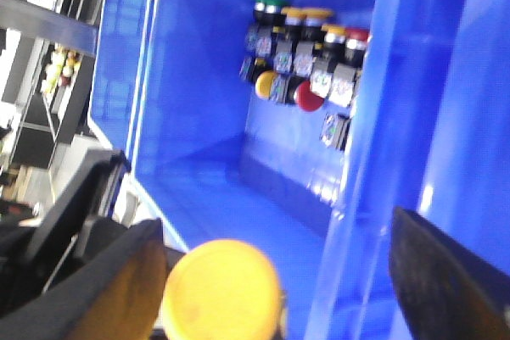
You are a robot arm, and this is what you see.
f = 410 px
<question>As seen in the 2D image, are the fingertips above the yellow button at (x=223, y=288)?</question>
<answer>yes</answer>
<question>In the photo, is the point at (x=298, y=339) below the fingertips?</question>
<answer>yes</answer>
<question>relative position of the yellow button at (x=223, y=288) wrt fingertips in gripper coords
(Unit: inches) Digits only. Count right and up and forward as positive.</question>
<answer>[-0.6, -0.6, 0.0]</answer>
